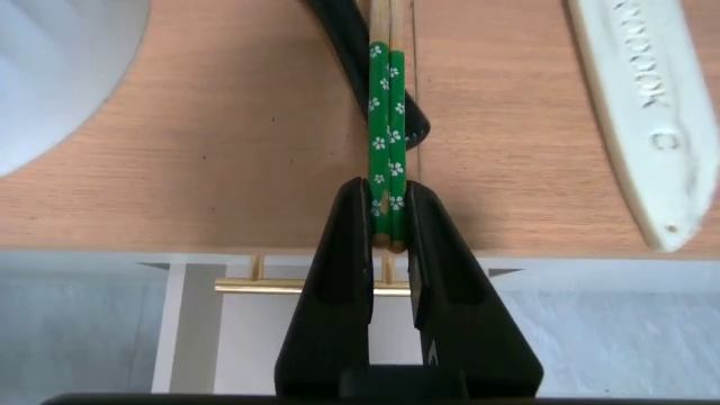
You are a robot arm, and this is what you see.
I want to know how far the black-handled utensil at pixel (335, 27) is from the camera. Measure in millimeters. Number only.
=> 147
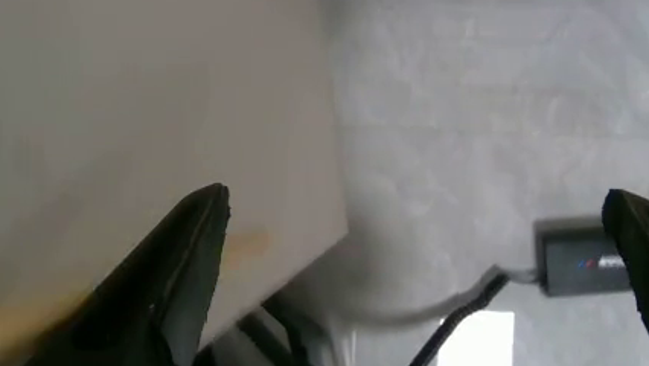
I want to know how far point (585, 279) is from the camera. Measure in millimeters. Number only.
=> 685
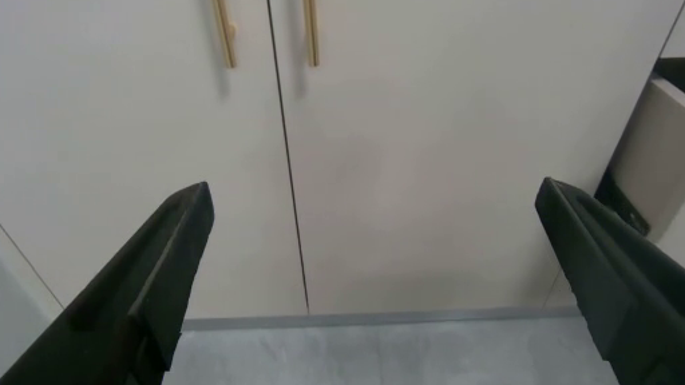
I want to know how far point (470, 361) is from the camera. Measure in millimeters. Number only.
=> 727
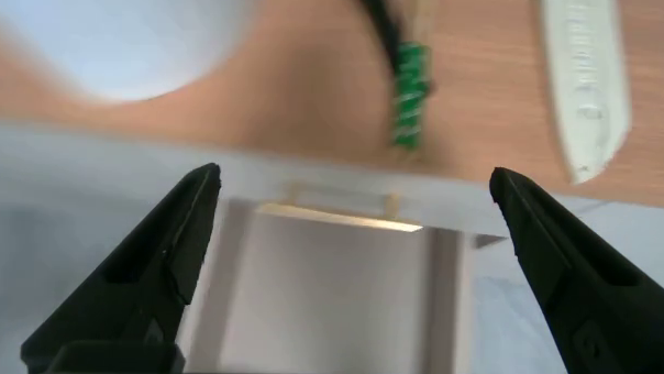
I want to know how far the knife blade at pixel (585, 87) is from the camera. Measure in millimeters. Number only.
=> 210
